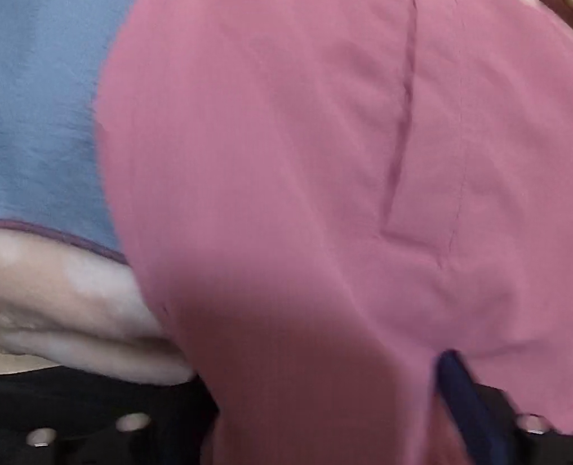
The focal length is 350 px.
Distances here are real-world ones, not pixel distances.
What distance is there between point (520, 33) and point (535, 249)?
10.4cm

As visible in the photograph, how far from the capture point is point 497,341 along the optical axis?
9.9cm

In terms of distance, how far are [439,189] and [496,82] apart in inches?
2.25

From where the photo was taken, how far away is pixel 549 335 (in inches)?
4.00

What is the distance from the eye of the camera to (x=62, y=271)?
8.7 centimetres

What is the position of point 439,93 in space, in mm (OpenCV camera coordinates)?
(50, -48, 102)

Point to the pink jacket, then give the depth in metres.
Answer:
[387,160], 0.099 metres

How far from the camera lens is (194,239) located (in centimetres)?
8.8

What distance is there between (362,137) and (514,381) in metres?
0.105

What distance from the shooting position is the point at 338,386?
0.285ft

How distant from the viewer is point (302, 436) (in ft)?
0.278

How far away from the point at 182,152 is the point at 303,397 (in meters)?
0.073

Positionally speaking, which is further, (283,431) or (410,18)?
(410,18)

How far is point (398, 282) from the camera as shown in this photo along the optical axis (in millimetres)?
96

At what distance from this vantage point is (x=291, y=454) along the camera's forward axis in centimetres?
8.4

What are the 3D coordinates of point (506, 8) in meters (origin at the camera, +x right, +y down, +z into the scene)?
(0.101, -0.115, 0.118)
